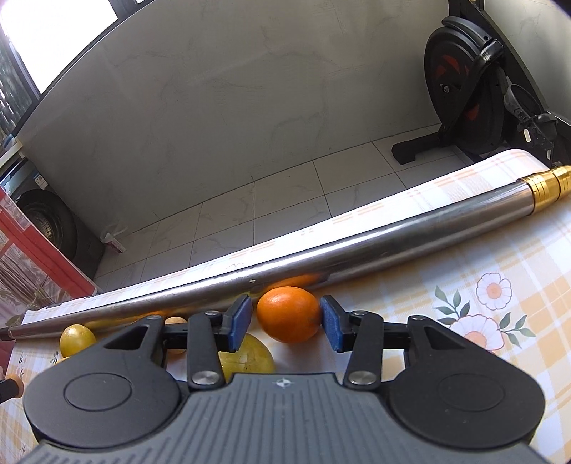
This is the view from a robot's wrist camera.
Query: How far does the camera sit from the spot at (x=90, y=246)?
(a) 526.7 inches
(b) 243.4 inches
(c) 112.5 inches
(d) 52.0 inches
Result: d
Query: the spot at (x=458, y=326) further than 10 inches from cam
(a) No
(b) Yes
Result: a
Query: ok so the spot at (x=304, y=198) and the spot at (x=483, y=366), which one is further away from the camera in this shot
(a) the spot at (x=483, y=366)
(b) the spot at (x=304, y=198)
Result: b
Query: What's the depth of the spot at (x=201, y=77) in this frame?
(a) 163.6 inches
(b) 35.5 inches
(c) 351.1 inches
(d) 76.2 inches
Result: b
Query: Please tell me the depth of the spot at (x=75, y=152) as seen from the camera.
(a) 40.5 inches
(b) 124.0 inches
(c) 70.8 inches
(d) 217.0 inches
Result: a
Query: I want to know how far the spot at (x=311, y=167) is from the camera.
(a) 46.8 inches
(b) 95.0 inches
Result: a
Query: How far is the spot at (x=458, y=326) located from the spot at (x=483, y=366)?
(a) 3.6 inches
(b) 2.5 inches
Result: a
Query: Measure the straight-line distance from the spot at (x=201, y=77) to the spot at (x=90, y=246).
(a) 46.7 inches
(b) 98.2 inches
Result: a
